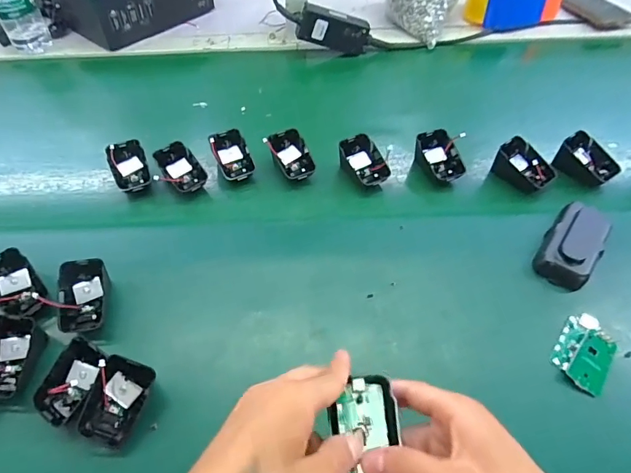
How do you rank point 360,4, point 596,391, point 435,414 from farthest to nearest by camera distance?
point 360,4 → point 596,391 → point 435,414

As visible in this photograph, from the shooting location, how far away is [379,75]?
778 mm

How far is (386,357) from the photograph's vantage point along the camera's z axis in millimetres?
409

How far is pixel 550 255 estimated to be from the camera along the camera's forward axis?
0.456 metres

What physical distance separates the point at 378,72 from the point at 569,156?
1.176 feet

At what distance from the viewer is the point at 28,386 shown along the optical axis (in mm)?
362

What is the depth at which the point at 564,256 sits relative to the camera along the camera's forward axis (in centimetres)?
45.2

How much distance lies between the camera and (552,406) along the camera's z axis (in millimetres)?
401

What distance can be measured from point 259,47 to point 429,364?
23.76 inches

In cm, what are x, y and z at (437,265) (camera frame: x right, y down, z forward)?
(13.0, 3.1, 46.6)

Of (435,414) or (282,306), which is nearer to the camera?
(435,414)

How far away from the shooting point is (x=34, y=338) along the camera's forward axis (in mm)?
369

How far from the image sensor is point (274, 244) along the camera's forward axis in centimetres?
47.7

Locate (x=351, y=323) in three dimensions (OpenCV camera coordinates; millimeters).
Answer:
(35, 86, 421)

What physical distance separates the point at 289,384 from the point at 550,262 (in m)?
0.335

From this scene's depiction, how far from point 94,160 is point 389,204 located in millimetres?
399

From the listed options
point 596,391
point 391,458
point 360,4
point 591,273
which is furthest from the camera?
point 360,4

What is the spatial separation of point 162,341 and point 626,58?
3.082 feet

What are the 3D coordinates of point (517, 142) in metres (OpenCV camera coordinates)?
(0.253, -0.118, 0.555)

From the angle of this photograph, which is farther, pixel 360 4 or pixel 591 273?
pixel 360 4

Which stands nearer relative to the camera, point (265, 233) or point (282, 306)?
point (282, 306)

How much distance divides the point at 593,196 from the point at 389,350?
1.125 ft

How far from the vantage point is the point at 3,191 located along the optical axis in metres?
0.519
